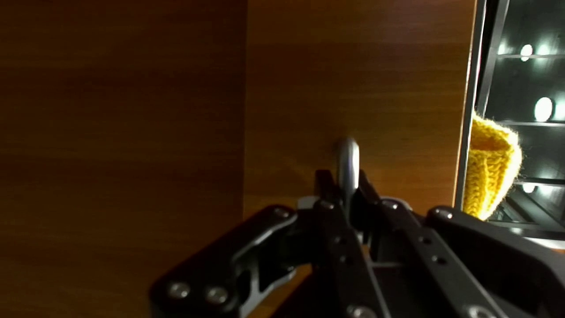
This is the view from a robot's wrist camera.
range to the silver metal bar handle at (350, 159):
0.156 m
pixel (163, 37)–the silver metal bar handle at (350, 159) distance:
0.239 m
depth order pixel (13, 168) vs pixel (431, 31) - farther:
pixel (13, 168)
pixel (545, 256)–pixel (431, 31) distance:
0.109 m
